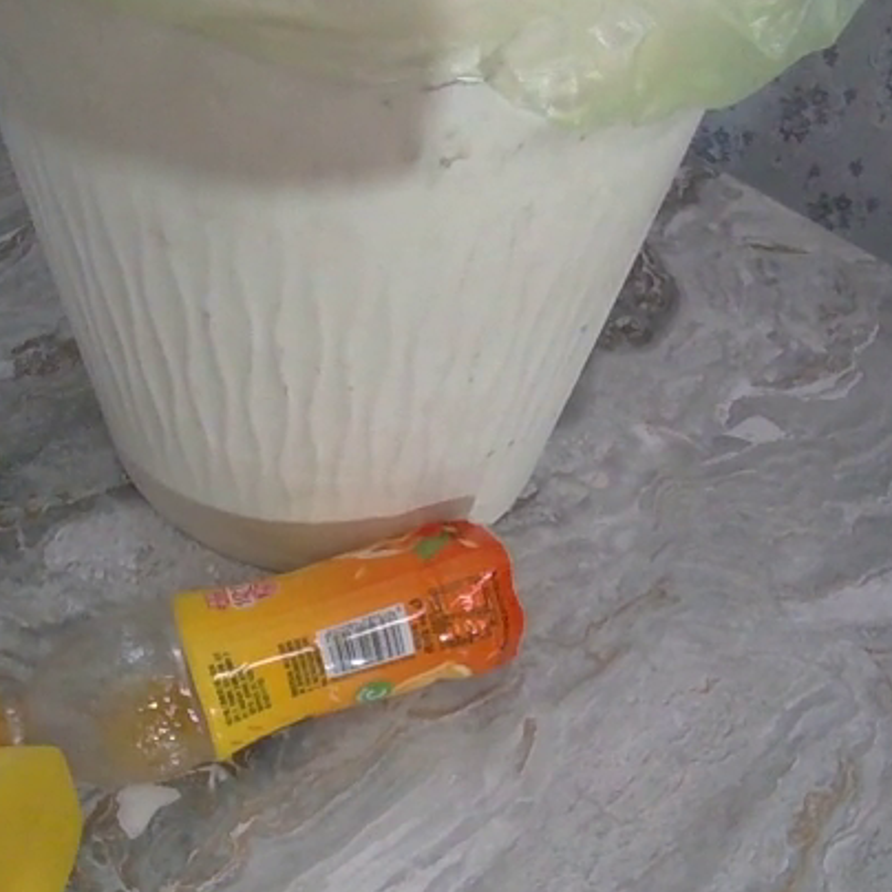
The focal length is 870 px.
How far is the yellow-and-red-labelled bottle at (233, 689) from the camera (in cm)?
30.6
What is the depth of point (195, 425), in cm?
30.5
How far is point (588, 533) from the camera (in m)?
0.430
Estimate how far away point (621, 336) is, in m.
0.524
